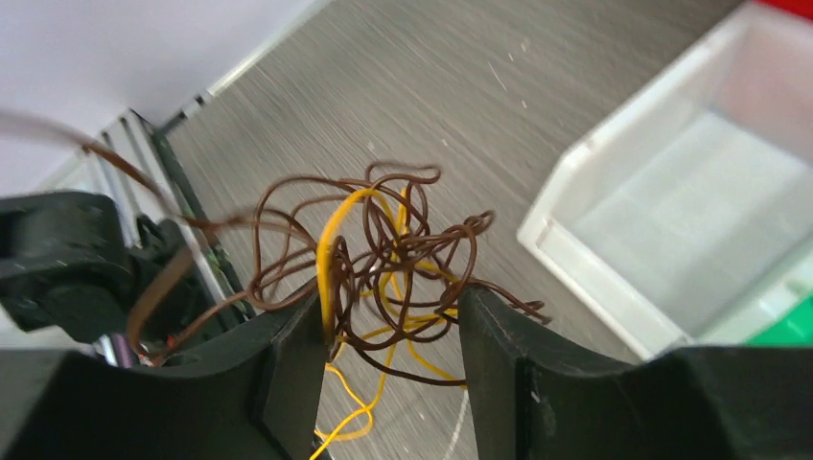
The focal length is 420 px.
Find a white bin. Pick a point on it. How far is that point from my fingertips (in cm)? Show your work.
Where the fingertips would meet: pixel (393, 285), depth ≈ 14.9 cm
White bin: pixel (667, 225), depth ≈ 27.3 cm
Ahead = object depth - fingertip depth = 27.3 - 14.9 = 12.4 cm
Right of the fingertips ≈ 18.0 cm
Down from the fingertips ≈ -2.4 cm
Total distance = sqrt(ahead^2 + right^2 + down^2) = sqrt(12.4^2 + 18.0^2 + (-2.4)^2) = 22.0 cm
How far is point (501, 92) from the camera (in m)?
0.360
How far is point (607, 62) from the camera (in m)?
0.338
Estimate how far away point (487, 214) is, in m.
0.314
